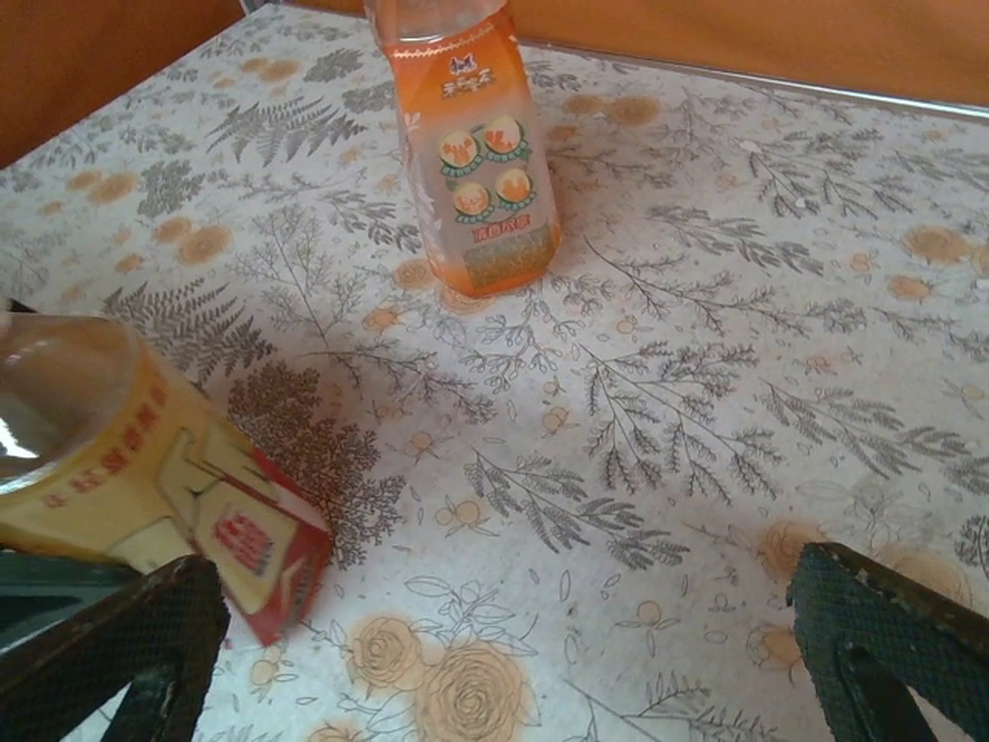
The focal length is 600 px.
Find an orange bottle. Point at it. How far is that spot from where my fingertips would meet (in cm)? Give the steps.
Where the fingertips would meet: pixel (509, 578), depth ≈ 9.6 cm
Orange bottle: pixel (475, 153), depth ≈ 26.7 cm
Ahead = object depth − fingertip depth = 26.7 − 9.6 = 17.1 cm
Right of the fingertips ≈ -1.2 cm
Down from the fingertips ≈ -13.1 cm
Distance = √(ahead² + right² + down²) = √(17.1² + (-1.2)² + (-13.1)²) = 21.6 cm
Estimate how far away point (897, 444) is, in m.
0.260
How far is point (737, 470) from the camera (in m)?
0.266
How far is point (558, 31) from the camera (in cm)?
55.1
